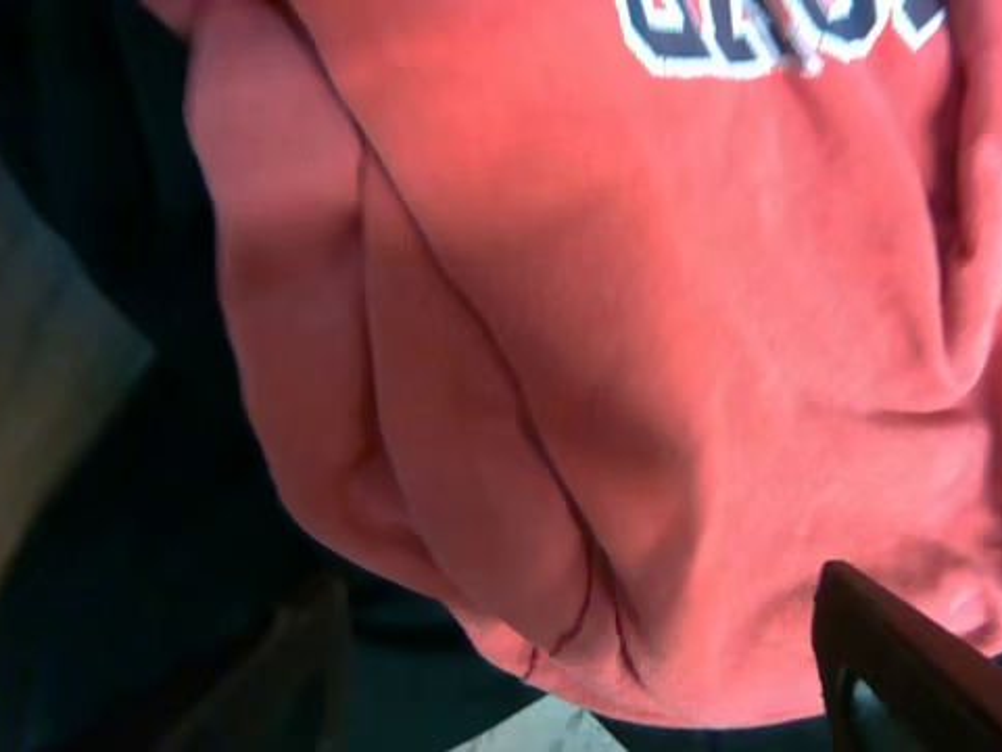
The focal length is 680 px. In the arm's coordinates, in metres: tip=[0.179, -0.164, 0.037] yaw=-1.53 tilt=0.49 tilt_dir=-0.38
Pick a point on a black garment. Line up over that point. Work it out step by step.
Black garment: pixel (161, 556)
Going straight down, the gripper lands at: (554, 587)
Gap right in the image ~ -0.069 m
Gap up in the image ~ 0.000 m
Image right, in the arm's axes = (cos(yaw), sin(yaw)) = (cos(-1.53), sin(-1.53)) = (0.041, -0.999)
Image up, in the arm's axes = (-sin(yaw), cos(yaw)) = (0.999, 0.041)
Move = gap right * image right + gap up * image up = -0.069 * (0.041, -0.999) + 0.000 * (0.999, 0.041) = (-0.003, 0.069) m
Goal = tip + move = (0.179, -0.164) + (-0.003, 0.069) = (0.176, -0.095) m
Distance to move = sqrt((-0.003)**2 + 0.069**2) = 0.069 m
Lined up to begin with (within 0.02 m)? 0.069 >= 0.02, so no
